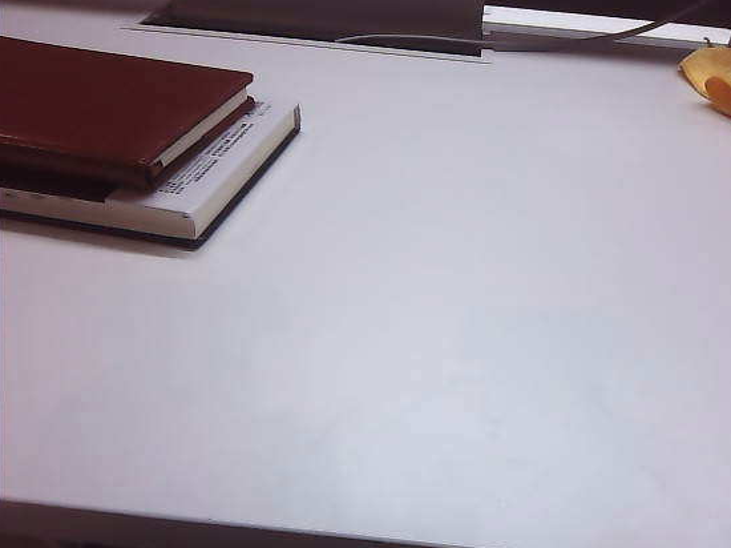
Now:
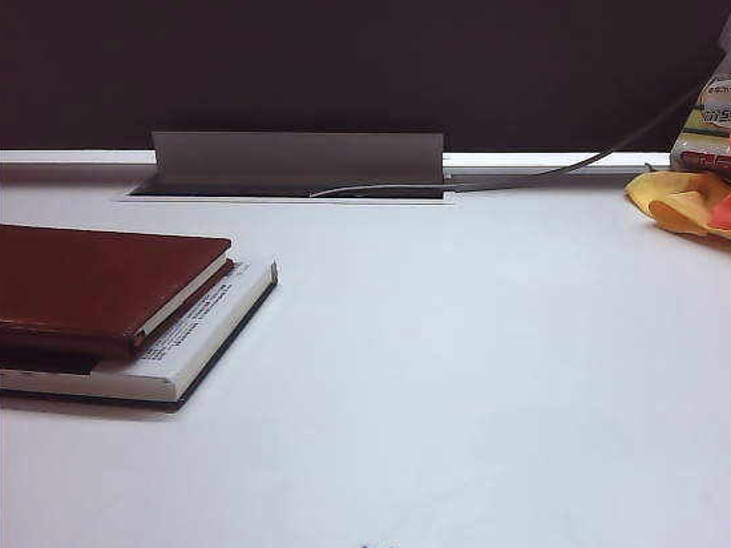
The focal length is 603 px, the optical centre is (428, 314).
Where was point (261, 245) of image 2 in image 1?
[282, 88]
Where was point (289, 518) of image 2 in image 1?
[312, 363]
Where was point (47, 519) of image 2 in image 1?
[63, 342]
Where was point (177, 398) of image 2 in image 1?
[196, 236]
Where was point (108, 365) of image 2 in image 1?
[124, 193]
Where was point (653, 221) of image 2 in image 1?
[707, 101]
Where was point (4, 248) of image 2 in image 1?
[10, 63]
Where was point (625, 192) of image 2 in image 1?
[679, 67]
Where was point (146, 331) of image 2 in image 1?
[164, 162]
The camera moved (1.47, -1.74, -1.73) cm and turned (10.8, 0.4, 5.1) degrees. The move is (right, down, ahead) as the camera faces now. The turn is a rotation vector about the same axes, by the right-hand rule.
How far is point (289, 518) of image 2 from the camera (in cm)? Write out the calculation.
Same point in image 1: (312, 363)
Lens distortion: small
Without the rotation = (312, 363) rotated by (-10.8, -0.4, -5.1) degrees = (314, 492)
Shift in y = 492 - 518 = -26 px
Pixels from centre = 492 - 314 = 178 px
Depth = (focal length * move down - pixels from centre * move ahead) / shift = (603 * (-1.74) - 178 * (-1.73)) / (-26) = (-1049.22 - (-307.94)) / (-26) = -741.28 / (-26) = 28.5 cm
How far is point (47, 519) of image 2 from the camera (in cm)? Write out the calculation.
Same point in image 1: (63, 342)
Lens distortion: small
Without the rotation = (63, 342) rotated by (-10.8, -0.4, -5.1) degrees = (54, 493)
Shift in y = 493 - 519 = -26 px
Pixels from centre = 493 - 314 = 179 px
Depth = (focal length * move down - pixels from centre * move ahead) / shift = (603 * (-1.74) - 179 * (-1.73)) / (-26) = (-1049.22 - (-309.67)) / (-26) = -739.55 / (-26) = 28.4 cm
